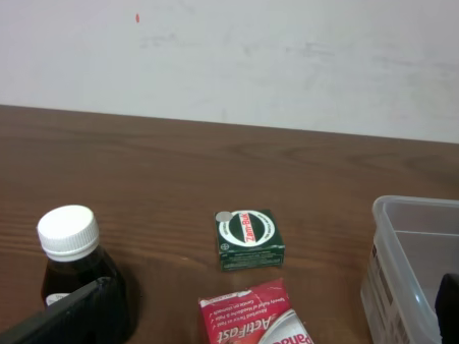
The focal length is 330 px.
In this shot, the vertical image direction of the bottle with respect to the red Panadol packet is up.
The horizontal direction the small green box at <250, 241> must move in the image to reach the bottle is left.
In the image, the sideways direction away from the red Panadol packet for the gripper is right.
Which way the red Panadol packet moves to reach the white cap at <67, 227>, left or right in the image: left.
With the small green box at <250, 241> as reference, camera depth of the white cap at <67, 227>: closer.
Toward the white cap at <67, 227>, the red Panadol packet must move in the image in this vertical direction: up.
